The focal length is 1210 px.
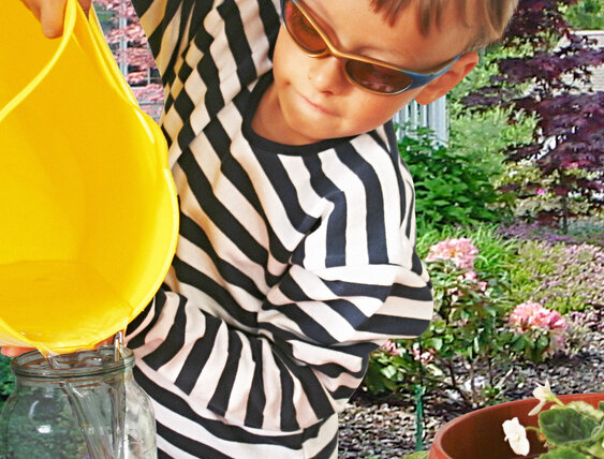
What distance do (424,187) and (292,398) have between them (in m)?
6.14

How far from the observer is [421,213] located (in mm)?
7107

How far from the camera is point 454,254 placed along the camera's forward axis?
4.62m

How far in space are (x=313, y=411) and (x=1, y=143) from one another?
0.44 m

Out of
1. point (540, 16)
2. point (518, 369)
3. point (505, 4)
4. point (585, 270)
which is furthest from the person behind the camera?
point (540, 16)

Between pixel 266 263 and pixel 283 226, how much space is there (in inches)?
2.5

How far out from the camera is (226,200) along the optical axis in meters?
1.26

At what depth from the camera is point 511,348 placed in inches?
188

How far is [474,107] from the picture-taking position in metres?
8.16

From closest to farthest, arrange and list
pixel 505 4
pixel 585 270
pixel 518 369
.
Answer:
pixel 505 4 < pixel 518 369 < pixel 585 270

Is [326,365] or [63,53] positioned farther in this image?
[326,365]

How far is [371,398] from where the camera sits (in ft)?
15.7

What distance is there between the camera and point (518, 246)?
7.03 m

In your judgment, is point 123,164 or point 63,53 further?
point 123,164

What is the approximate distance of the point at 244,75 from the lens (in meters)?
1.29

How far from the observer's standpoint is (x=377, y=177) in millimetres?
1226

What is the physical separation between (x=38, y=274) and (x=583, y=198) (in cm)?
723

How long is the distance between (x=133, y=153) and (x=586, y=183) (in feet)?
23.4

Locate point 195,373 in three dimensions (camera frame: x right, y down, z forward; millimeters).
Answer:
(-101, 138, 1173)

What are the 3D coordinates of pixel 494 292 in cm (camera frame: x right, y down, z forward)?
(76, 25, 478)

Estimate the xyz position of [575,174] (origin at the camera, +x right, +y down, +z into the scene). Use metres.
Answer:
(1.80, -0.36, 7.91)

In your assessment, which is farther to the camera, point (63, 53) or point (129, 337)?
point (129, 337)

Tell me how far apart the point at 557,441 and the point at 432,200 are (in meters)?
6.54
